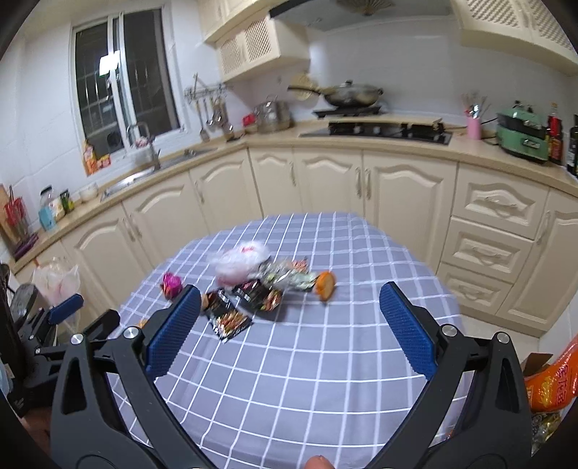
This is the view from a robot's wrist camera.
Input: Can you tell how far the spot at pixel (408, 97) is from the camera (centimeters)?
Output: ~103.3 cm
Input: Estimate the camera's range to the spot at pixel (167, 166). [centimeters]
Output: ~122.6 cm
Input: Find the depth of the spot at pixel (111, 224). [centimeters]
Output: ~87.6 cm
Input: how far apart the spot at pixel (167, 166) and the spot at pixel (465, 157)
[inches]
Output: ~60.2 in
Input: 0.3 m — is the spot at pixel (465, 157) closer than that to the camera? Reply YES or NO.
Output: NO
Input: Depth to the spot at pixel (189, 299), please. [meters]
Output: ~0.097 m
